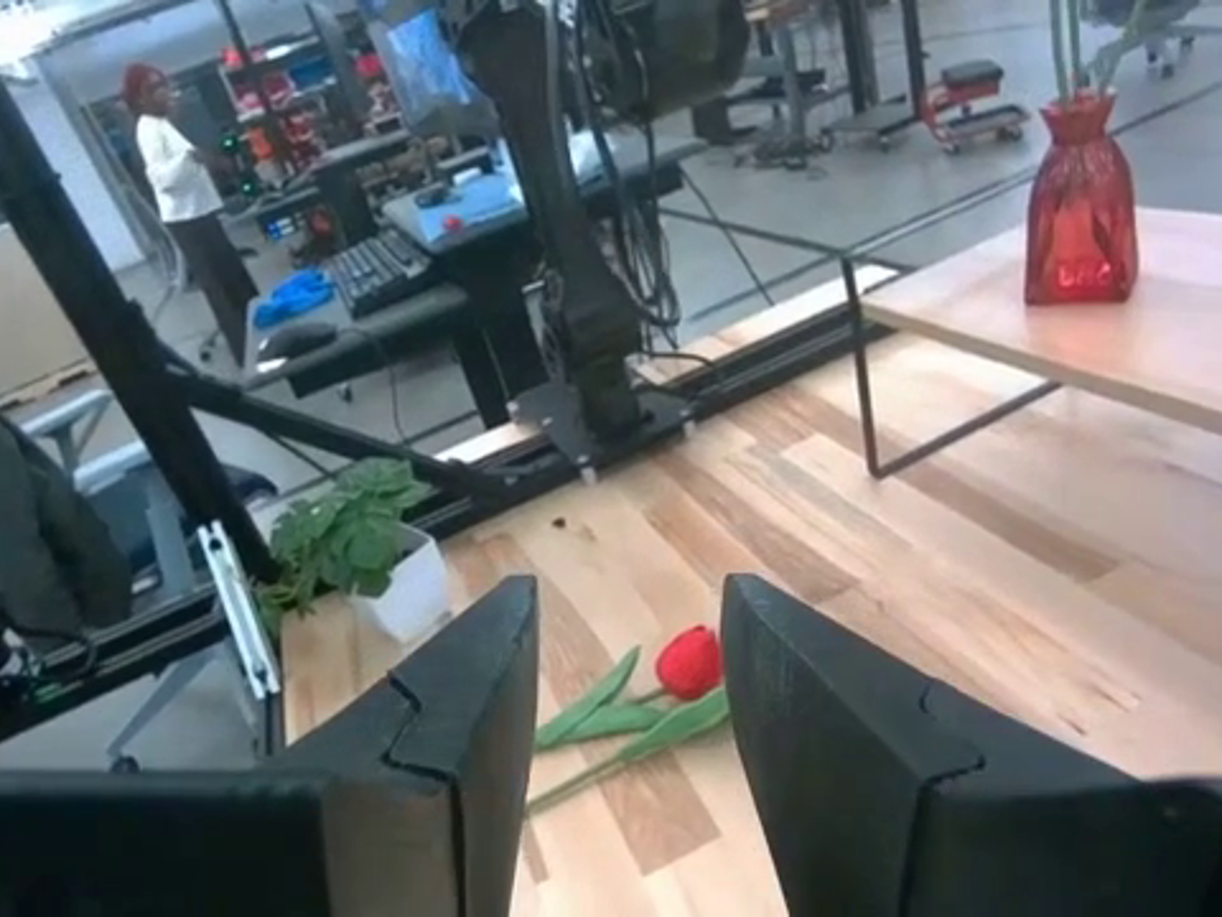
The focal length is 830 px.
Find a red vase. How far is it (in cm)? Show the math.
Location: (1078, 227)
Endpoints: (1080, 92), (1080, 301)
Span in pixels = 301 - 92 = 209 px
Actual span ~ 11.3 cm
Depth = focal length * actual span / span in pixels = 830 * 11.3 / 209 = 44.9 cm
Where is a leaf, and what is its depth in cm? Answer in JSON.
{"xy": [619, 676], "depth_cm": 54.0}
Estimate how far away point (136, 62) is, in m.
3.844
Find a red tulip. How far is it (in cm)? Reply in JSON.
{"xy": [688, 661], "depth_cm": 50.2}
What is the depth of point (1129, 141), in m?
3.408
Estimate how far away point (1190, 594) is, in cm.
46.1
